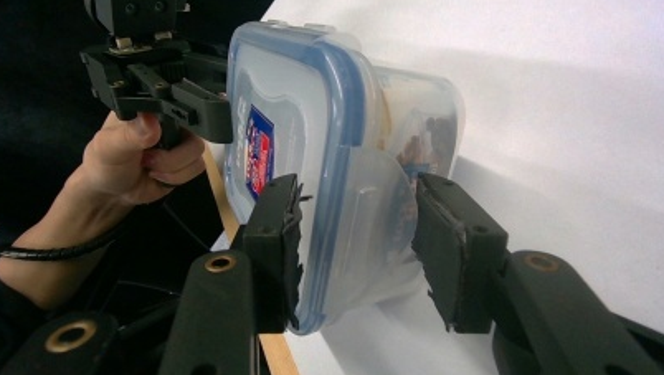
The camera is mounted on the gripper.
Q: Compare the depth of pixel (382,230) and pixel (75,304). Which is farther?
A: Pixel (75,304).
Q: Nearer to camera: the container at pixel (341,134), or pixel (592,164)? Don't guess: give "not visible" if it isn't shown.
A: The container at pixel (341,134).
